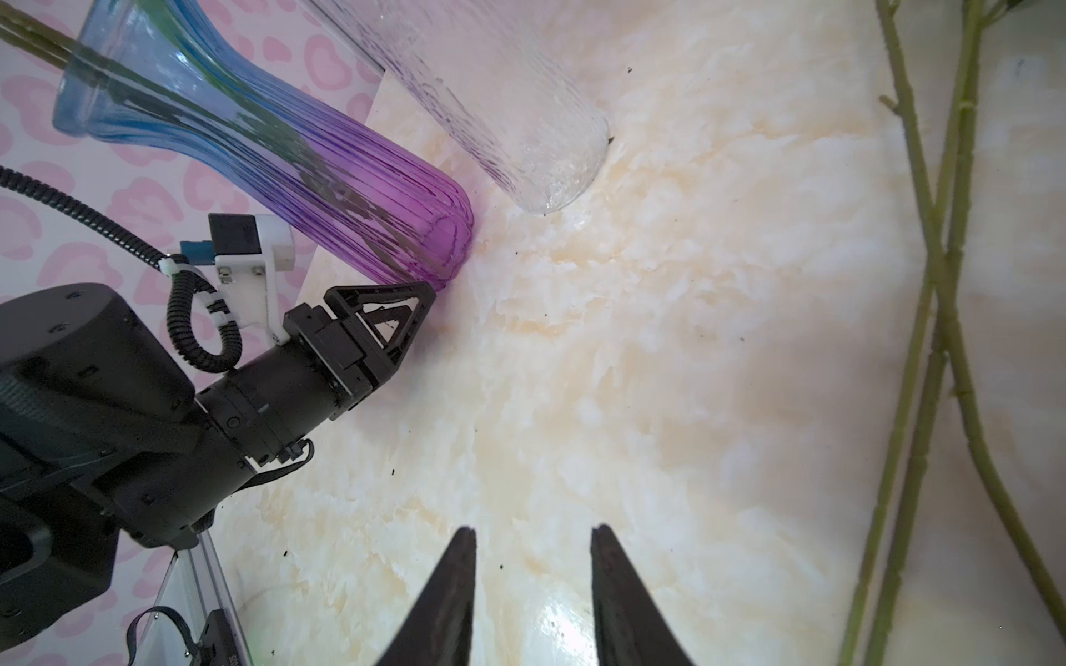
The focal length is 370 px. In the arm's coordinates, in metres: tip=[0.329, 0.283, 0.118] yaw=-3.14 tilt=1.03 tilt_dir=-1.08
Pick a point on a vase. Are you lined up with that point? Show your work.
Vase: pixel (157, 84)
Spot straight below the gripper: (667, 524)
Error right in the picture: about -0.174 m
Error up in the picture: about 0.202 m
Picture right, in the arm's axes = (cos(yaw), sin(yaw)) = (cos(-3.14), sin(-3.14)) = (-1.000, -0.002)
Picture up, in the arm's axes = (-sin(yaw), cos(yaw)) = (0.002, -1.000)
Move = error right * picture right + error up * picture up = -0.174 * (-1.000, -0.002) + 0.202 * (0.002, -1.000) = (0.174, -0.202) m
Goal = tip + move = (0.329, 0.283) + (0.174, -0.202) = (0.503, 0.081) m
Distance to move = sqrt(0.174^2 + (-0.202)^2) = 0.267 m
Lined up (within 0.02 m)? 0.267 >= 0.02, so no
